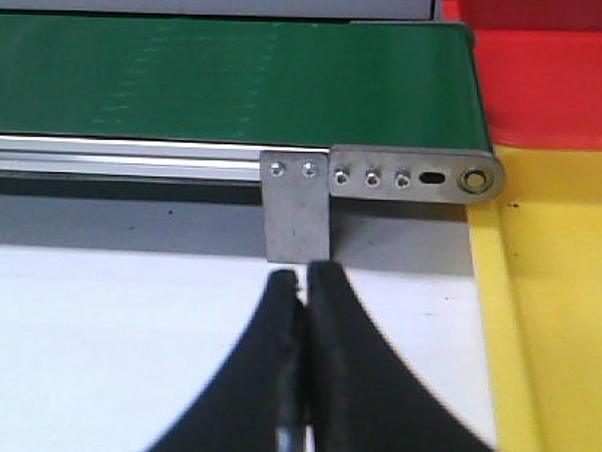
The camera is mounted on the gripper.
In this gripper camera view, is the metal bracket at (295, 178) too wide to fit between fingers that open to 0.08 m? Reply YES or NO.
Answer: NO
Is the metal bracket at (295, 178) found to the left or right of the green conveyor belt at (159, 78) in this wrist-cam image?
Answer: Right
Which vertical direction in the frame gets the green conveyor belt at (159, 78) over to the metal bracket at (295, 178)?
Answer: Down
